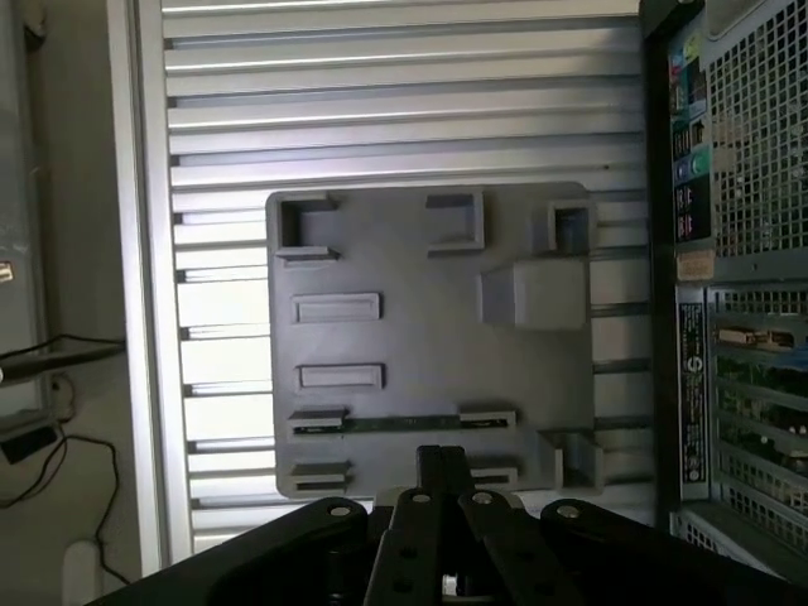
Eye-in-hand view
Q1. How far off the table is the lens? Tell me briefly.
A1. It's 342mm up.

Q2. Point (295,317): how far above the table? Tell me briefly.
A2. It's 17mm up.

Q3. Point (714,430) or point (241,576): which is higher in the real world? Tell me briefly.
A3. It's point (241,576).

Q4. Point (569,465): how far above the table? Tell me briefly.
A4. Its height is 20mm.

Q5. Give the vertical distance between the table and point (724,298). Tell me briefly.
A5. It's 36mm up.

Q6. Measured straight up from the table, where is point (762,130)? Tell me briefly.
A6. Its height is 99mm.

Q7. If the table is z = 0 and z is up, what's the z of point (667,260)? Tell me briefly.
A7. Its height is 18mm.

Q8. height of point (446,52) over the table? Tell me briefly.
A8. Its height is 0mm.

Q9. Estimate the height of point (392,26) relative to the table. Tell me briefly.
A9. Its height is 0mm.

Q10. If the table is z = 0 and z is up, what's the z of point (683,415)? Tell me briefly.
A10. It's 19mm up.

